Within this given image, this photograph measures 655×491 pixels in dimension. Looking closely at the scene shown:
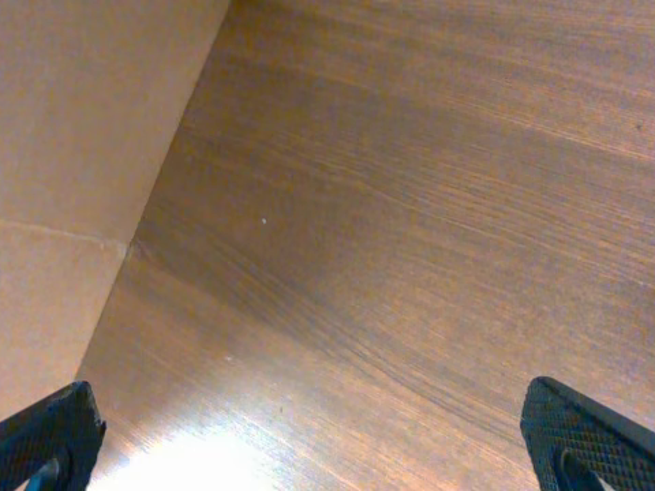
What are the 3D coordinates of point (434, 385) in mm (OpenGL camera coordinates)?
(99, -130, -414)

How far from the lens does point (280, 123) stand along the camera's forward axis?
1.684 feet

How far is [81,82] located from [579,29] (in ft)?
1.57

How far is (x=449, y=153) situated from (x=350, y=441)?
11.80 inches

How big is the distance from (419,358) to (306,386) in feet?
0.40

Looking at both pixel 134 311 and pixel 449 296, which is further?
pixel 134 311

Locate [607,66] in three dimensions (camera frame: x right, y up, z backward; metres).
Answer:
(0.253, 0.162, -0.404)

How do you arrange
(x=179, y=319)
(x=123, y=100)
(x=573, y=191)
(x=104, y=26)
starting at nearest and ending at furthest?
(x=573, y=191) → (x=104, y=26) → (x=123, y=100) → (x=179, y=319)

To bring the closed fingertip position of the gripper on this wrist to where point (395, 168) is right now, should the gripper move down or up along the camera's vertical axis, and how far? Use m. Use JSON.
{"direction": "up", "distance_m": 0.113}

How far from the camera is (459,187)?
433 mm

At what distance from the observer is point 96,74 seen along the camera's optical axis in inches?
17.27

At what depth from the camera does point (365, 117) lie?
0.48 metres

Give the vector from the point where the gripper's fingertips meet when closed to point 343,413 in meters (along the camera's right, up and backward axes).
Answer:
(0.019, -0.133, -0.344)

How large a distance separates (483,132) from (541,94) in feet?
0.20

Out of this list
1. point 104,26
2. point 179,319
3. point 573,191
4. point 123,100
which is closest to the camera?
point 573,191

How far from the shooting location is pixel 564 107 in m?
0.41

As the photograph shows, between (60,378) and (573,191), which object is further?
(60,378)

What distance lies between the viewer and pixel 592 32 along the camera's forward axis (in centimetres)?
41.3

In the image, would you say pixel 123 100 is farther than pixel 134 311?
No

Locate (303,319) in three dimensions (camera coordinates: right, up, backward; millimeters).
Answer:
(-26, -79, -468)

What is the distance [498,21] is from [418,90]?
0.10 m

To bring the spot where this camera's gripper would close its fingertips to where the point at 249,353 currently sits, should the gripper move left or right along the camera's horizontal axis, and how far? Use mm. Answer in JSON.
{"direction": "left", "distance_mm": 83}

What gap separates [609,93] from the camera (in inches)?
15.75

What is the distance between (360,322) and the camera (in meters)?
0.45

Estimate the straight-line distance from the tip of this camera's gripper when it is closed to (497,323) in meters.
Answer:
0.35

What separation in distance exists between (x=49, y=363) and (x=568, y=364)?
564 mm

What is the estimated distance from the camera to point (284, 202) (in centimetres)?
49.6
